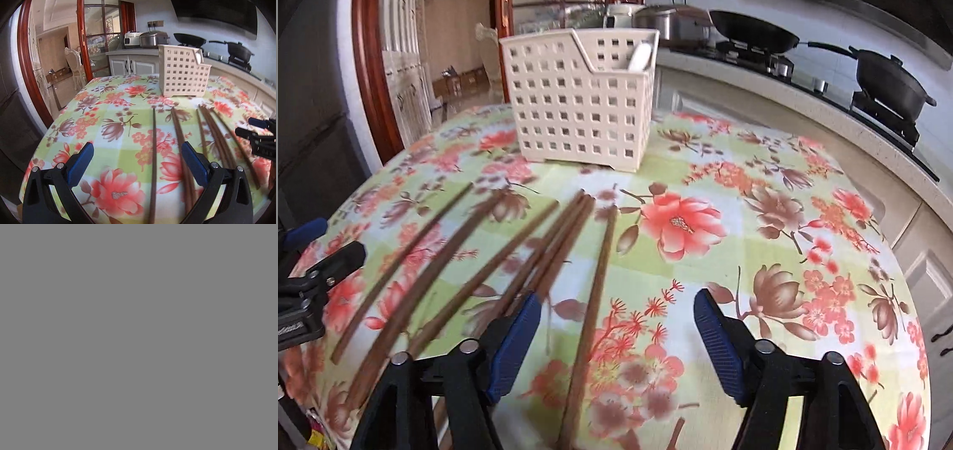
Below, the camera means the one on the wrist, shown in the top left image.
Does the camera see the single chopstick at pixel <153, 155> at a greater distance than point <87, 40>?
No
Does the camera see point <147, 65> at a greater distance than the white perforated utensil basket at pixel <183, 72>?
Yes
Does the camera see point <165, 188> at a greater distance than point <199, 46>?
No
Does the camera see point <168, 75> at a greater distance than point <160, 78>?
No
